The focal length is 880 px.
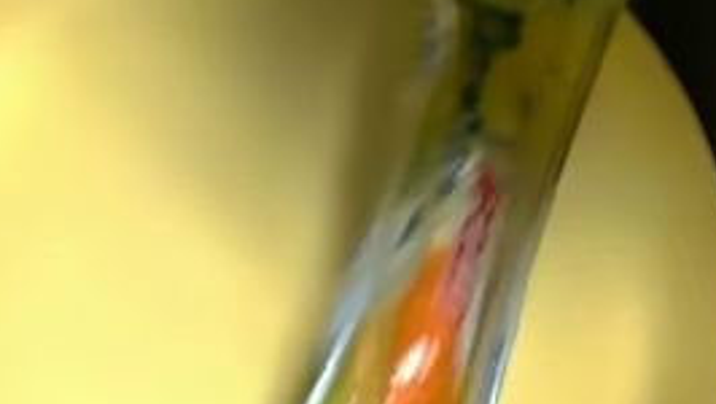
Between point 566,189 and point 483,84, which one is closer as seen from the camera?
point 483,84

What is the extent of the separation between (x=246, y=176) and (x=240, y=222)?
0.01 m

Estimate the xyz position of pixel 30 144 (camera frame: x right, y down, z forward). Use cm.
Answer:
(-7.2, -1.3, 18.9)

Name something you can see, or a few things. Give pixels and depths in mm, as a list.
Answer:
- yellow plate (84, 262): 191 mm
- green-and-orange wrapper (445, 289): 176 mm

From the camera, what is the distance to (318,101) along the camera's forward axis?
0.638ft

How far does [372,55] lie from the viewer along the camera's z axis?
194mm

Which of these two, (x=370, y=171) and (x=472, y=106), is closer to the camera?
(x=472, y=106)

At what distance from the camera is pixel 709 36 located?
0.662 feet

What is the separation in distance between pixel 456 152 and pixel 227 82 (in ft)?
0.18

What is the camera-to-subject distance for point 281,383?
0.634 feet

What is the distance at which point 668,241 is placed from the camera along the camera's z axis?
187mm

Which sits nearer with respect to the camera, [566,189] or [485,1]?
[485,1]

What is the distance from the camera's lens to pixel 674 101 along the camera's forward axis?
0.18 metres

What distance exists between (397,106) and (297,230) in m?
0.04

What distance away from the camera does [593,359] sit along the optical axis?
7.69 inches

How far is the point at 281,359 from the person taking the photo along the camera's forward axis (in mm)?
194

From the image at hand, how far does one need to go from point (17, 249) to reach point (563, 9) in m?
0.13

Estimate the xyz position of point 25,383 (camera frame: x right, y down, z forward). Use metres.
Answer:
(-0.073, 0.040, 0.189)
